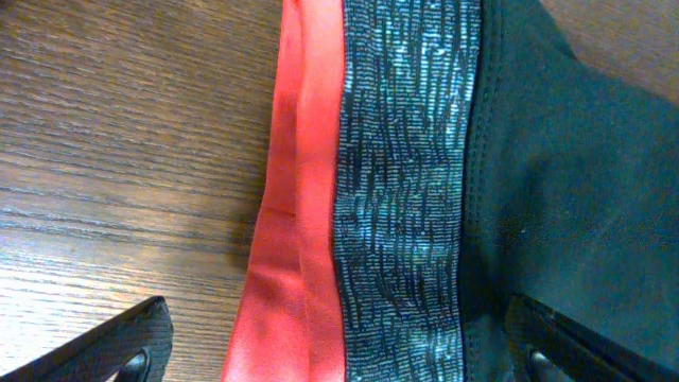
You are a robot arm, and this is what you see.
Should the end effector go left or right so it's aligned with the dark fabric near (401,195)?
=> right
Q: Based on the wrist camera image, which vertical direction must the end effector shift to point directly at the dark fabric near (401,195)?
=> up
After a 2.5 inches push forward along its pointing axis, is the end effector still shy of the dark fabric near (401,195)? (yes/no)
=> No.
